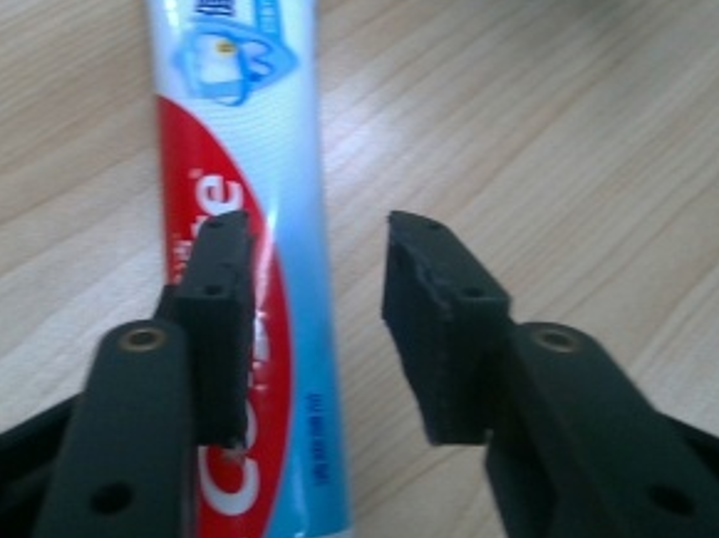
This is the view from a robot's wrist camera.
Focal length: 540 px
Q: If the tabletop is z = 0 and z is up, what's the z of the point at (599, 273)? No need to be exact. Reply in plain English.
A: It's 0.00 m up.
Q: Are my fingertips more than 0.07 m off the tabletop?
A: No.
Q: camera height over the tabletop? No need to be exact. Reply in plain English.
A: It's 0.15 m up.
